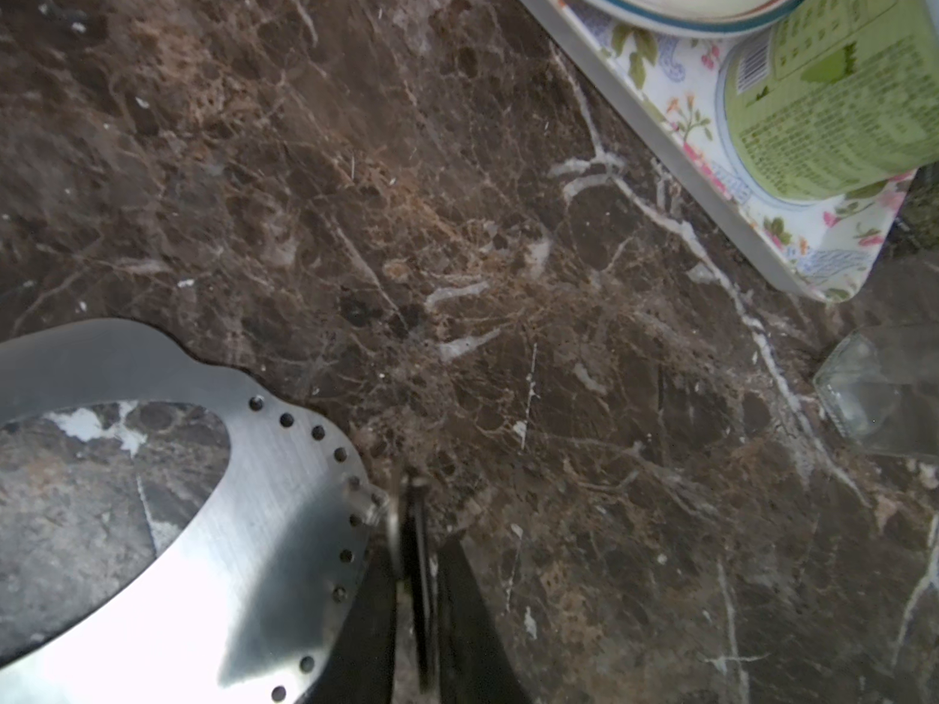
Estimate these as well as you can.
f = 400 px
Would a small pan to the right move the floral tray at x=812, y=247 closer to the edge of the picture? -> No.
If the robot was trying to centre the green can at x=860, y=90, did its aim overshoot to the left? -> Yes.
